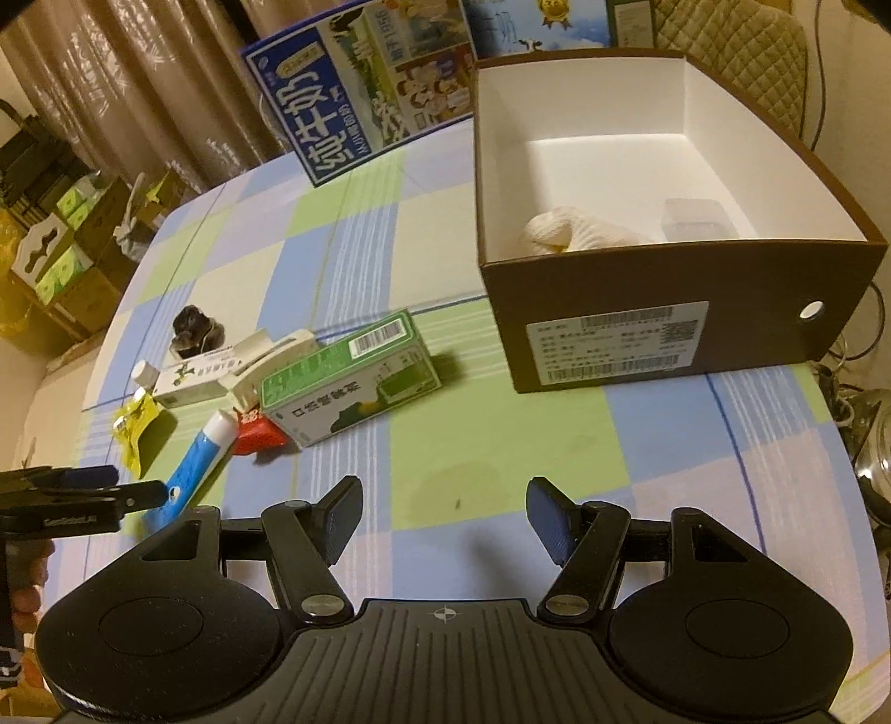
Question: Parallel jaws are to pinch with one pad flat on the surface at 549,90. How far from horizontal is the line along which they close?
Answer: 1 degree

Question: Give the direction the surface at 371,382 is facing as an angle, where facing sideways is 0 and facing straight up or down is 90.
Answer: 2 degrees

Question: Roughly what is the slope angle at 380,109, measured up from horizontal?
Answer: 89 degrees

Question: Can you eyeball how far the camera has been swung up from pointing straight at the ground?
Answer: 37 degrees

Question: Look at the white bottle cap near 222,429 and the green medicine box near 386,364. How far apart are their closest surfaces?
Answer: 6.2 cm

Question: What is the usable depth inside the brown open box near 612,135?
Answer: 11.5 cm

